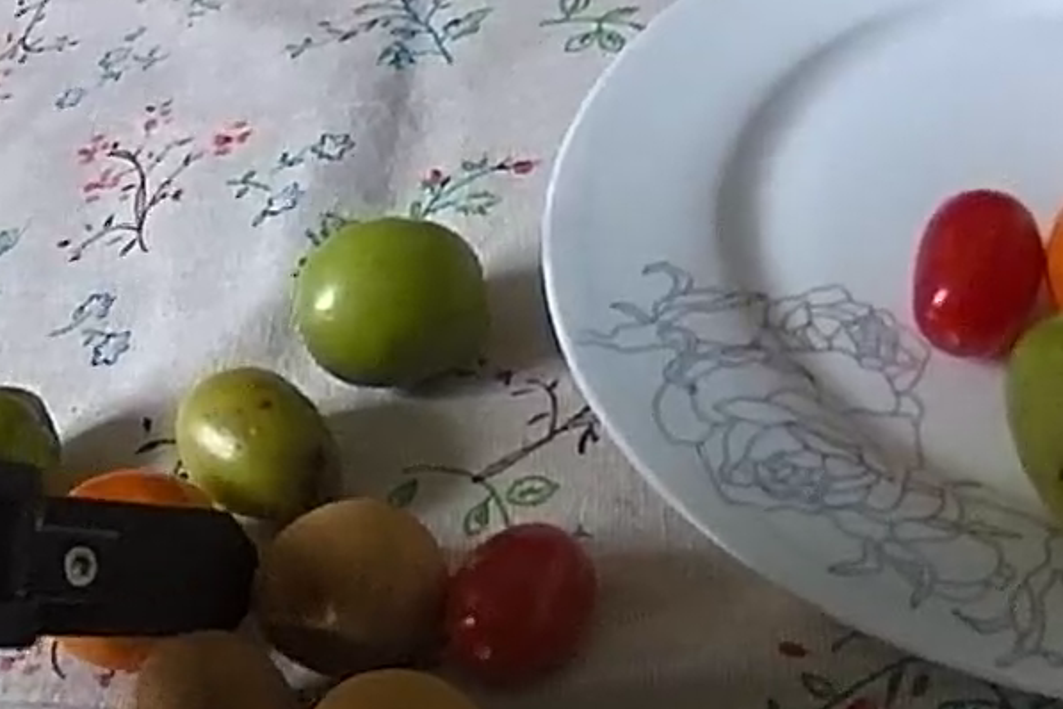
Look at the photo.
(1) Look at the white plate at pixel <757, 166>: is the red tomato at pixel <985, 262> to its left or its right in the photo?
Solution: right
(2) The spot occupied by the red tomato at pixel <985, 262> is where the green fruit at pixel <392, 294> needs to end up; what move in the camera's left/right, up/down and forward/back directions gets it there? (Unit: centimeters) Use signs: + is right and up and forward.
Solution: [+9.0, +0.2, -3.6]
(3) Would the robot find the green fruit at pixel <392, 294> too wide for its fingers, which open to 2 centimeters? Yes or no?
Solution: yes
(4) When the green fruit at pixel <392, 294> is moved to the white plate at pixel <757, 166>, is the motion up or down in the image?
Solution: up
